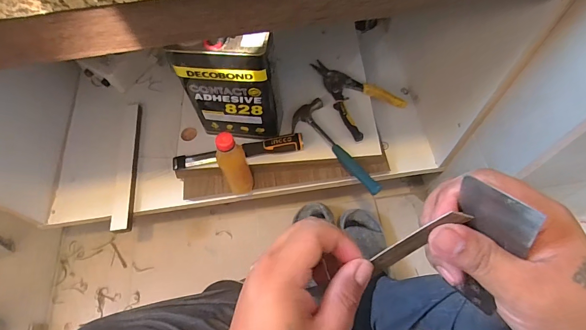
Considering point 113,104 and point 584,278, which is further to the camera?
point 113,104

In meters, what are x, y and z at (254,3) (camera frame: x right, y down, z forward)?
(-0.037, -0.155, 0.325)

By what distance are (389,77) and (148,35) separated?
2.140ft

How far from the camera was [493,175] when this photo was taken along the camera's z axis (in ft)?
0.653

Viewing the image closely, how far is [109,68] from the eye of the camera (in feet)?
2.700

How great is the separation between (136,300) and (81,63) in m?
0.580

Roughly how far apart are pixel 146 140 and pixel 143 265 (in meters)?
0.298

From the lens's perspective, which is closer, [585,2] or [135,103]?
[585,2]

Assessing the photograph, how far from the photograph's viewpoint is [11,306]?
2.486ft

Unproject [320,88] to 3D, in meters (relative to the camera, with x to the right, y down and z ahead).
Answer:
(0.065, -0.177, 0.789)

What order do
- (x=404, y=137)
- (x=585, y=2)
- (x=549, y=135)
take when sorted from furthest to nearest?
(x=404, y=137) → (x=549, y=135) → (x=585, y=2)

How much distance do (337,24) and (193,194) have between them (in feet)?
1.855

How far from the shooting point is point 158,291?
0.776 metres

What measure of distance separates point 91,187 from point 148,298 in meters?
0.277

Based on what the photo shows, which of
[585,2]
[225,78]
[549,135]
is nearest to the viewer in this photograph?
[585,2]

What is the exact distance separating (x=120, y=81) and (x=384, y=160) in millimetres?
663

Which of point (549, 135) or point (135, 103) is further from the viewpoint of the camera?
point (135, 103)

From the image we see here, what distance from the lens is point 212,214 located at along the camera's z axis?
856mm

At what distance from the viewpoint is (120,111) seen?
2.725 ft

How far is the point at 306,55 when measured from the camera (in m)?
0.855

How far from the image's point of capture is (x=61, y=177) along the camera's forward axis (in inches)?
30.24

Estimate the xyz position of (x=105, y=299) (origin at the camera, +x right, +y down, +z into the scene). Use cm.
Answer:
(-42.5, 30.3, 76.6)

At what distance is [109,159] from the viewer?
0.767 meters
